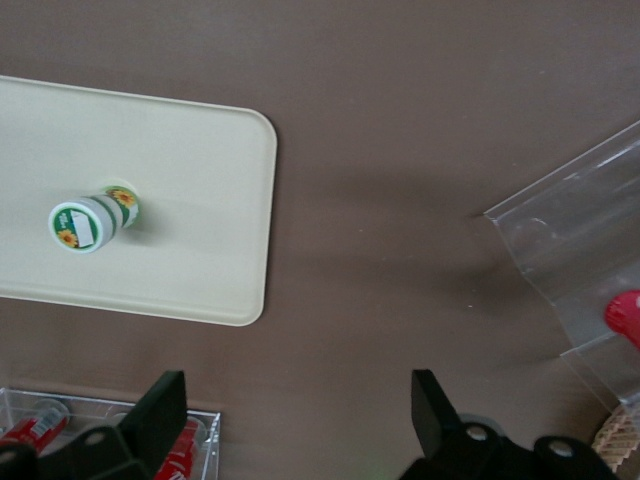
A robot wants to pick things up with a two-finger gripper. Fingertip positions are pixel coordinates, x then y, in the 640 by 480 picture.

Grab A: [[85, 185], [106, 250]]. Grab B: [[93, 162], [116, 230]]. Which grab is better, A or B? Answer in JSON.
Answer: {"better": "A", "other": "finger_hits_object"}

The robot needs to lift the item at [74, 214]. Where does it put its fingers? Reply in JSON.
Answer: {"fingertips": [[71, 188], [115, 250]]}

